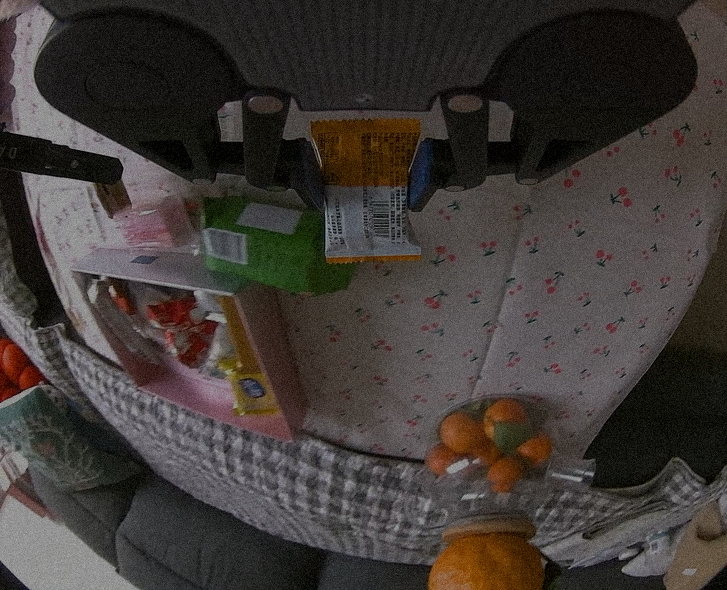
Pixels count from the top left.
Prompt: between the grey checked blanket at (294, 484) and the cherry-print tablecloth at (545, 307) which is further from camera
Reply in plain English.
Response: That would be the grey checked blanket.

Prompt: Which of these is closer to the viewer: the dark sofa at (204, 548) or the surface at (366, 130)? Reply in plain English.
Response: The surface at (366, 130) is closer.

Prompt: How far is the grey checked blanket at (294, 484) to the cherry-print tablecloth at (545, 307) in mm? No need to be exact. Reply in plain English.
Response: Around 344 millimetres, point to point.

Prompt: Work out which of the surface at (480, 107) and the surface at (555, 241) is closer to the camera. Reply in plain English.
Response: the surface at (480, 107)

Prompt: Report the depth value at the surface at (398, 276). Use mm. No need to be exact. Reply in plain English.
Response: It's about 232 millimetres away.

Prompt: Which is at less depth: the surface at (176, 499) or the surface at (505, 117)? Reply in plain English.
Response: The surface at (505, 117), by the look of it.

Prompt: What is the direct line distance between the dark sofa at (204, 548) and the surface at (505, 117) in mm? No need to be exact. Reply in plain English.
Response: The distance is about 981 millimetres.

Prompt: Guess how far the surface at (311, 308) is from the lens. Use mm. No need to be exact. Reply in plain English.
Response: 266 millimetres from the camera.

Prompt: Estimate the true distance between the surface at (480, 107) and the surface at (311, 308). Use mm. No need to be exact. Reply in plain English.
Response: Straight line: 223 millimetres.

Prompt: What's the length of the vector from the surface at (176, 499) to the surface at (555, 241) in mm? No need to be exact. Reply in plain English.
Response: 986 millimetres

